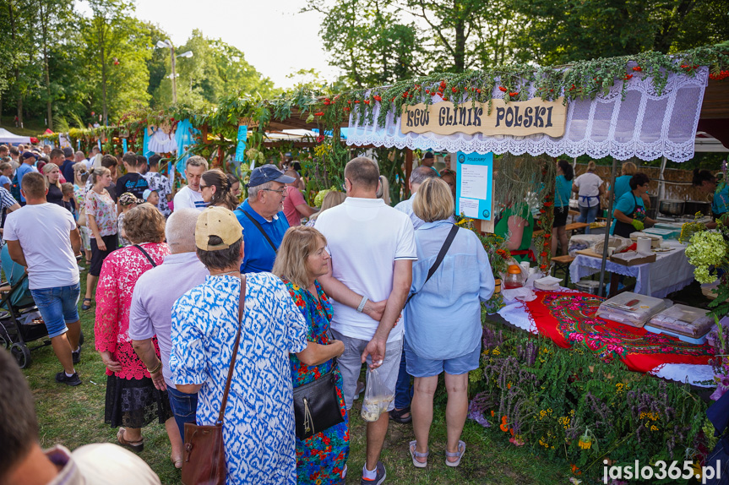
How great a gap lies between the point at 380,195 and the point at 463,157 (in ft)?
2.66

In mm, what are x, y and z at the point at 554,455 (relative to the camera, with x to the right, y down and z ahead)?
(1282, 1439, 3123)

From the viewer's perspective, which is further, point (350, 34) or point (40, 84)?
point (40, 84)

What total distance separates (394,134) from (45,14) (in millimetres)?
38639

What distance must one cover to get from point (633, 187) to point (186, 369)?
623cm

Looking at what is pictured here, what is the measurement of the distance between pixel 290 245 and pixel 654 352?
2540mm

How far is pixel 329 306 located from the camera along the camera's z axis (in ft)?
7.52

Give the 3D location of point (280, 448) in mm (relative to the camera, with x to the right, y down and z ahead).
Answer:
(-360, 876, 1973)

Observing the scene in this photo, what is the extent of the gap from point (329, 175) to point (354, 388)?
11.2ft

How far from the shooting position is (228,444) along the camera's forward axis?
6.09ft

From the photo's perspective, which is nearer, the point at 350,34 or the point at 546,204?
the point at 546,204

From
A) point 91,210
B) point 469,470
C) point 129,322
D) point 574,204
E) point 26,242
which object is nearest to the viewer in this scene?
point 129,322

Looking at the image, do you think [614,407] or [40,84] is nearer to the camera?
[614,407]

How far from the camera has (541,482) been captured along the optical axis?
2.90 m

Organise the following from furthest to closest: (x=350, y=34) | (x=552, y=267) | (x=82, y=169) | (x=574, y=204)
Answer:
1. (x=350, y=34)
2. (x=574, y=204)
3. (x=82, y=169)
4. (x=552, y=267)

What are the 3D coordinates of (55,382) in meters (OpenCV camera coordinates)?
(-2.74, 1.24, 4.11)

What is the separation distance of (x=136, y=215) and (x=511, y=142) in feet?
8.76

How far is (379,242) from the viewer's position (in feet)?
8.25

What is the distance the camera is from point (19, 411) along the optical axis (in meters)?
0.73

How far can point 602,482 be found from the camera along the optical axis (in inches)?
112

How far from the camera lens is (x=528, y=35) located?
1549cm

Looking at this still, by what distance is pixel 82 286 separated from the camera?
6633mm

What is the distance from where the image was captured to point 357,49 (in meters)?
18.1
